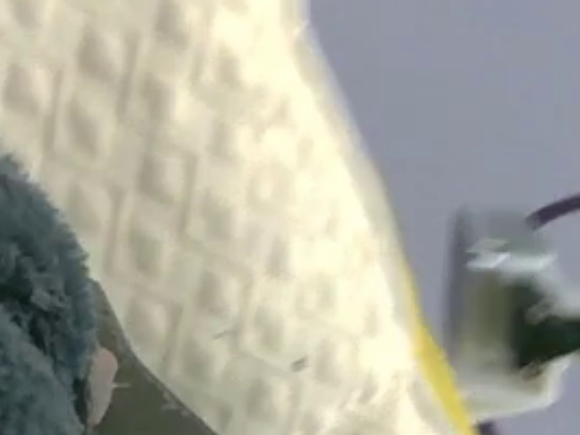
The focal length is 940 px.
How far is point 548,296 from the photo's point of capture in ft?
1.00

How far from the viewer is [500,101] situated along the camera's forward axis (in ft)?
2.57

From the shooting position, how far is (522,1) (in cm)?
77.9

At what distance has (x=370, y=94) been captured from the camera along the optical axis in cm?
80.5

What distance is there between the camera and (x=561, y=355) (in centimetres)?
30.9
